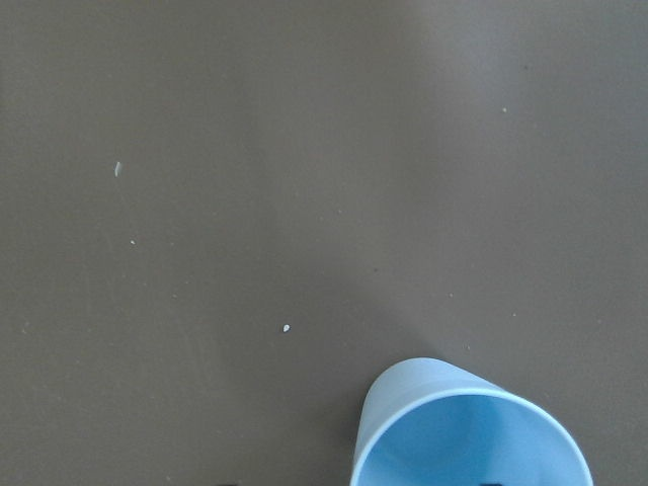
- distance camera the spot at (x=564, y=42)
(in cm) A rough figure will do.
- approximately 21 cm
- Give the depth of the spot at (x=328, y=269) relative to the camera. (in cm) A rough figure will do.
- approximately 21 cm
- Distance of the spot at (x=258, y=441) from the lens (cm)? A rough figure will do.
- approximately 21 cm
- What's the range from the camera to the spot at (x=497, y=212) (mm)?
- approximately 213 mm
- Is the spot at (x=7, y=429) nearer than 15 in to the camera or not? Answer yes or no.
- yes
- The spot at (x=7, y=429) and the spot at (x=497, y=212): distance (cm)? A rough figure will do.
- approximately 25 cm
